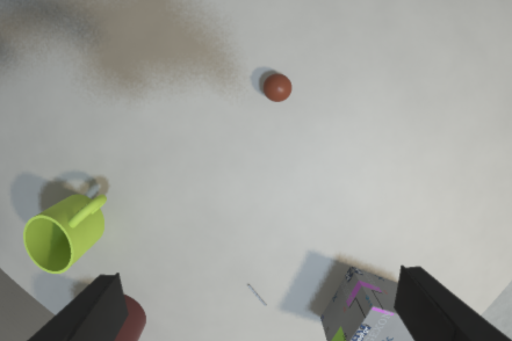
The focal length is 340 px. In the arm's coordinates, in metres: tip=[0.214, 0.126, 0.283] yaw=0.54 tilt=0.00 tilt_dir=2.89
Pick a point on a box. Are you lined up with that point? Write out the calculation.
Box: pixel (366, 324)
Spot straight below the gripper: (257, 156)
Error right in the picture ≈ 0.104 m
Error up in the picture ≈ -0.155 m
Picture right, in the arm's axes = (cos(yaw), sin(yaw)) = (cos(0.54), sin(0.54)) = (0.858, 0.514)
Picture up, in the arm's axes = (-sin(yaw), cos(yaw)) = (-0.514, 0.858)
Move = error right * picture right + error up * picture up = 0.104 * (0.858, 0.514) + (-0.155) * (-0.514, 0.858) = (0.169, -0.080) m
New position = tip + move = (0.214, 0.126) + (0.169, -0.080) = (0.383, 0.046) m
Distance to move = sqrt(0.169^2 + (-0.080)^2) = 0.187 m
Lined up (within 0.02 m)? 0.187 >= 0.02, so no
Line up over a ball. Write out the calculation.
Ball: pixel (276, 87)
Spot straight below the gripper: (257, 156)
Error right in the picture ≈ 0.020 m
Error up in the picture ≈ 0.071 m
Picture right, in the arm's axes = (cos(yaw), sin(yaw)) = (cos(0.54), sin(0.54)) = (0.858, 0.514)
Picture up, in the arm's axes = (-sin(yaw), cos(yaw)) = (-0.514, 0.858)
Move = error right * picture right + error up * picture up = 0.020 * (0.858, 0.514) + 0.071 * (-0.514, 0.858) = (-0.019, 0.071) m
New position = tip + move = (0.214, 0.126) + (-0.019, 0.071) = (0.195, 0.197) m
Distance to move = sqrt((-0.019)^2 + 0.071^2) = 0.073 m
Lined up already (within 0.02 m)? 0.073 >= 0.02, so no
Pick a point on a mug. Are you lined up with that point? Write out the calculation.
Mug: pixel (53, 240)
Spot straight below the gripper: (257, 156)
Error right in the picture ≈ -0.242 m
Error up in the picture ≈ -0.083 m
Picture right, in the arm's axes = (cos(yaw), sin(yaw)) = (cos(0.54), sin(0.54)) = (0.858, 0.514)
Picture up, in the arm's axes = (-sin(yaw), cos(yaw)) = (-0.514, 0.858)
Move = error right * picture right + error up * picture up = -0.242 * (0.858, 0.514) + (-0.083) * (-0.514, 0.858) = (-0.165, -0.196) m
New position = tip + move = (0.214, 0.126) + (-0.165, -0.196) = (0.049, -0.070) m
Distance to move = sqrt((-0.165)^2 + (-0.196)^2) = 0.256 m
Lined up (within 0.02 m)? 0.256 >= 0.02, so no
